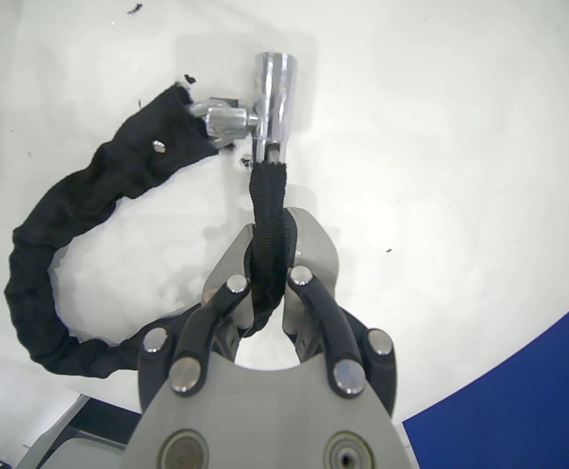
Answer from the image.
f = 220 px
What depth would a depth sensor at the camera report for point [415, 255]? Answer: approx. 16.2 centimetres
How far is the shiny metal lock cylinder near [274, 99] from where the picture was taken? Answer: approx. 9.3 centimetres
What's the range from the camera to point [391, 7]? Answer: approx. 9.3 centimetres
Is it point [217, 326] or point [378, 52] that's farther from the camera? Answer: point [378, 52]
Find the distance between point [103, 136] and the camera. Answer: approx. 11.1 centimetres
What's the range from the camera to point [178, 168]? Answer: approx. 11.6 centimetres
